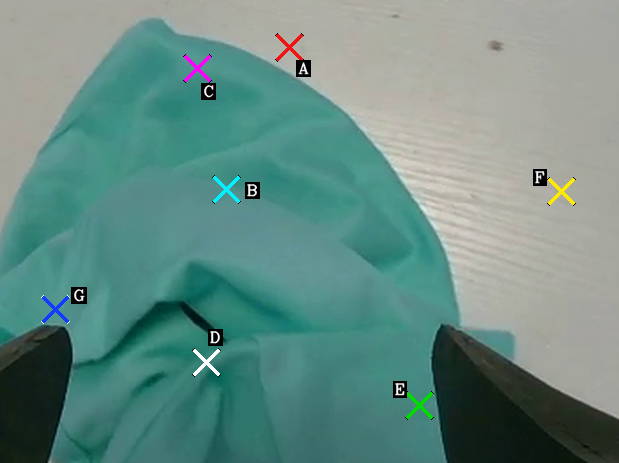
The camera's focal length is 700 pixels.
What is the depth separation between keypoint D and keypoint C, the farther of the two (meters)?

~0.096 m

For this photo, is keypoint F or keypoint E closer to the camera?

keypoint E

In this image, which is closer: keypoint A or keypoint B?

keypoint B

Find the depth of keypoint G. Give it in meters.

~0.301 m

